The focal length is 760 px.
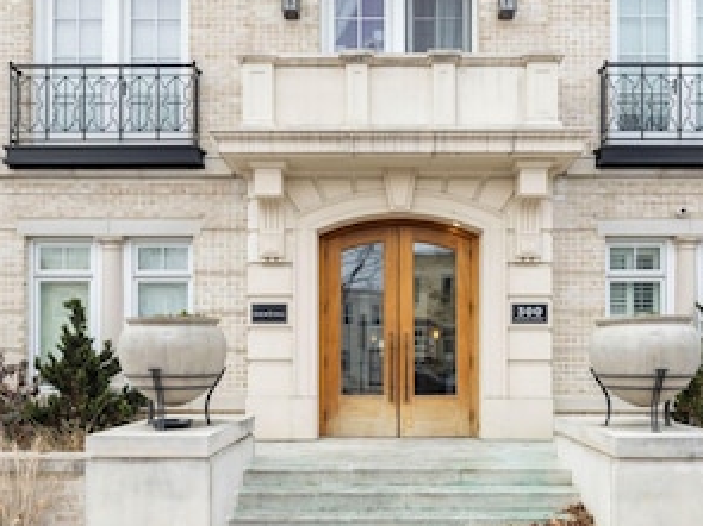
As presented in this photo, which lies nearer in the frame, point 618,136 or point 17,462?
point 17,462

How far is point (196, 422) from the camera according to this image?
780 centimetres

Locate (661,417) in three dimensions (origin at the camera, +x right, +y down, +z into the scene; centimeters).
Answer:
(304, 152, 721)

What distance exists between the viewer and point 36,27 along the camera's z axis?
1229 centimetres

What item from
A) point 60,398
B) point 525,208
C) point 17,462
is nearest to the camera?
point 17,462

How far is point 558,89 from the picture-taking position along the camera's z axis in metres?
11.1

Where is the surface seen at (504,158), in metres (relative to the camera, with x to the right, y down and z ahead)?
(2.01, -1.34, 10.11)

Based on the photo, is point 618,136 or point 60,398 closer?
point 60,398

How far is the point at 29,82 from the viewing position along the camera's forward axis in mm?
12024

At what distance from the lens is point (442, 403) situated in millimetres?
10744

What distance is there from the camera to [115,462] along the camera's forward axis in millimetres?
6561

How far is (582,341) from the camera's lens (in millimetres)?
10910

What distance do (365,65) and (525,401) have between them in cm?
502

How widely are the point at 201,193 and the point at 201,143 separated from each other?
76cm

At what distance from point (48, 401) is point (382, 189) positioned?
5137mm

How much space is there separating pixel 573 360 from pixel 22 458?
7.45 meters

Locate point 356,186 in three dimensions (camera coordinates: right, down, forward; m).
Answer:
(0.08, -1.03, 10.83)

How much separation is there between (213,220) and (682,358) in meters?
7.14

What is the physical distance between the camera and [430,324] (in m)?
11.0

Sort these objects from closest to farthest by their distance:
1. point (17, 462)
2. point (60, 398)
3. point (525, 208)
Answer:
point (17, 462) < point (60, 398) < point (525, 208)

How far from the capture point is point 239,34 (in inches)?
472

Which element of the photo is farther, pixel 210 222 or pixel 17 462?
pixel 210 222

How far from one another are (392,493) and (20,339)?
6822 mm
